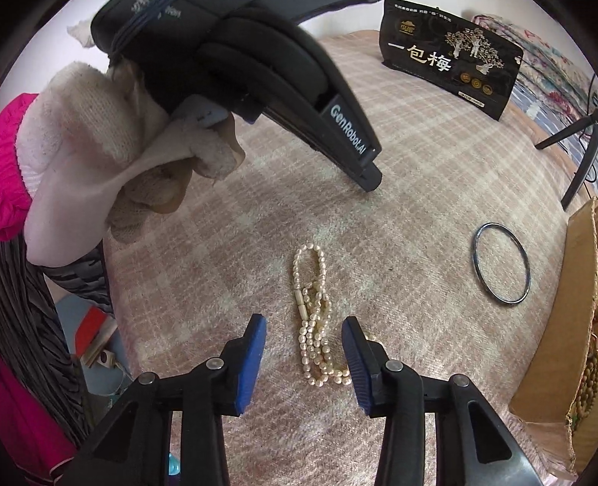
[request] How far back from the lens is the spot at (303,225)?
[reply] Somewhere near 6 inches.
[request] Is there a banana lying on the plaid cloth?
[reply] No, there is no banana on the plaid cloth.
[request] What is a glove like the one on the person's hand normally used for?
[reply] It is normally used to cover and protect the hand.
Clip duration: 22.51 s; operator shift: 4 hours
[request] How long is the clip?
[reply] The clip is 22.51 s long.
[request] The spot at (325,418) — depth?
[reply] Roughly 4 inches.
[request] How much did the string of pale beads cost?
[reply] I can't tell from the photo what the string of pale beads cost.
